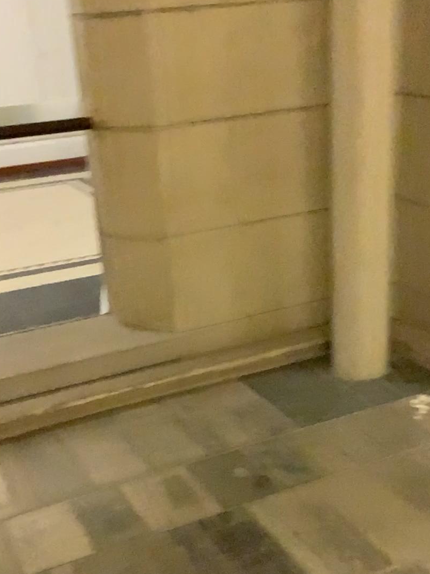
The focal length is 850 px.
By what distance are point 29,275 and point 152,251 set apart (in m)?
1.51

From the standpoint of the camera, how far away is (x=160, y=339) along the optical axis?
11.1ft

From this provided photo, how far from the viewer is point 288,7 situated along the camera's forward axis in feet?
10.6

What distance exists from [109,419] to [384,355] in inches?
44.8

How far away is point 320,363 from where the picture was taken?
3.35 meters

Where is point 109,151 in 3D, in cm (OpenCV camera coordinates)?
(-40, -51, 327)

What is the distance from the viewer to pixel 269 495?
2.46m

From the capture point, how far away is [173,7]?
306 centimetres

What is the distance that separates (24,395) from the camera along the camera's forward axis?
10.0 feet

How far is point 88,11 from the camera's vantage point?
3.09m

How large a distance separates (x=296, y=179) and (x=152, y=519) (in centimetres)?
161

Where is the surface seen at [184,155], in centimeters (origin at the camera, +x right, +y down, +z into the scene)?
(-11, -49, 323)

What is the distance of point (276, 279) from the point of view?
3.53m

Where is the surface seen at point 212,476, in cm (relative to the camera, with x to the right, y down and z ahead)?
(-1, 58, 259)

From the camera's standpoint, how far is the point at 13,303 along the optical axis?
4269 mm
